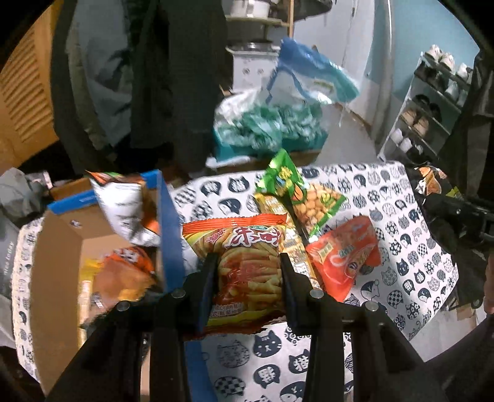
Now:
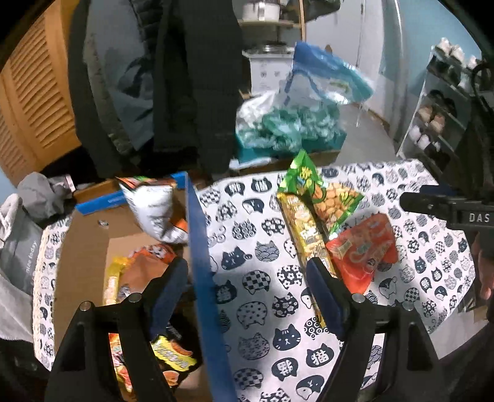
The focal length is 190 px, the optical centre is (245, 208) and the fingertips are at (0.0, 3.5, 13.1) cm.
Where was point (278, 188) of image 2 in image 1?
[256, 188]
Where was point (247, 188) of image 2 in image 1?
[224, 187]
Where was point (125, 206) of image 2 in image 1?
[97, 205]
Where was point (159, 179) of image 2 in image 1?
[127, 176]
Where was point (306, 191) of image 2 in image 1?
[285, 192]
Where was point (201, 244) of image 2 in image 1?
[174, 247]
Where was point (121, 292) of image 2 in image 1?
[92, 299]
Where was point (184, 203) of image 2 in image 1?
[156, 204]
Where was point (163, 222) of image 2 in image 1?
[132, 222]
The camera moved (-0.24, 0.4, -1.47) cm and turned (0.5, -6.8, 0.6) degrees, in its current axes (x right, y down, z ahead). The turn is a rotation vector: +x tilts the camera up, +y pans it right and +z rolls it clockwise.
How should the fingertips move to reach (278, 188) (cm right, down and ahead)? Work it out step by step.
Match in image 1: (256, 188)
Lens distortion: small
With the camera's turn undone = (256, 188) rotated by (-0.5, 6.8, -0.6) degrees = (279, 189)
Shift in x = 279 − 278 = 1 px, too small to triangulate
Depth ≈ 32.9 cm
Right of the camera = (x − centre x) × depth ÷ focal length = (278 − 245) × 32.9 ÷ 190 = 5.7 cm
Down from the camera = (y − centre y) × depth ÷ focal length = (188 − 208) × 32.9 ÷ 190 = -3.5 cm
From the fingertips = (right, down, depth) − fingertips = (5.7, -3.5, 32.9) − (0.0, 3.5, 13.1) = (5.7, -7.0, 19.8) cm
Would closing now pinch that exact spot? no
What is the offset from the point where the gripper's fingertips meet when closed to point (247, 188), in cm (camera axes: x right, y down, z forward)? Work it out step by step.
Match in image 1: (224, 187)
Lens distortion: small
With the camera's turn undone = (224, 187) rotated by (-0.5, 6.8, -0.6) degrees = (246, 189)
Shift in x = 246 − 247 = -1 px, too small to triangulate
Depth ≈ 35.3 cm
Right of the camera = (x − centre x) × depth ÷ focal length = (247 − 245) × 35.3 ÷ 190 = 0.4 cm
Down from the camera = (y − centre y) × depth ÷ focal length = (188 − 208) × 35.3 ÷ 190 = -3.7 cm
From the fingertips = (right, down, depth) − fingertips = (0.4, -3.7, 35.3) − (0.0, 3.5, 13.1) = (0.4, -7.2, 22.2) cm
Would closing now pinch that exact spot? no
